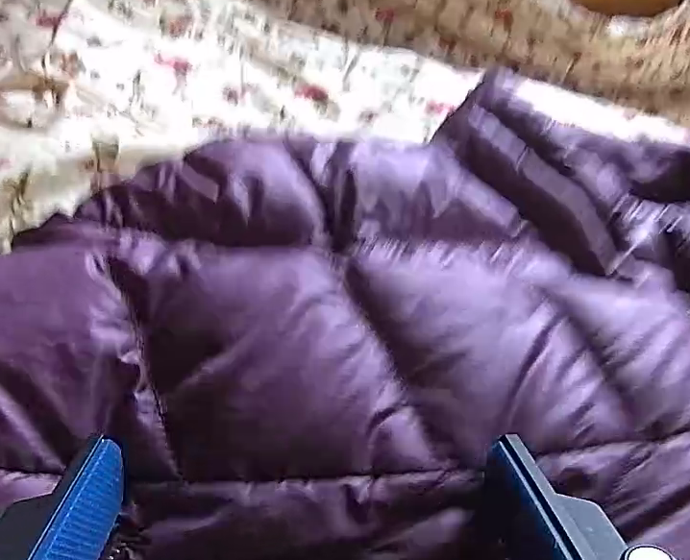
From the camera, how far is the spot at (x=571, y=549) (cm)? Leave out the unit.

7.4

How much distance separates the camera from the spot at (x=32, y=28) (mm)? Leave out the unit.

334

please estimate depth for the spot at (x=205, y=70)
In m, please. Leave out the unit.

0.392

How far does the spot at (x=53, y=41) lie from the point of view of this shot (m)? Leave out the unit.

0.328

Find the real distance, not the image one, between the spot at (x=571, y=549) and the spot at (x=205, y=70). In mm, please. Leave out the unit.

392

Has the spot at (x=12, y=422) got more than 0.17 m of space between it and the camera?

no

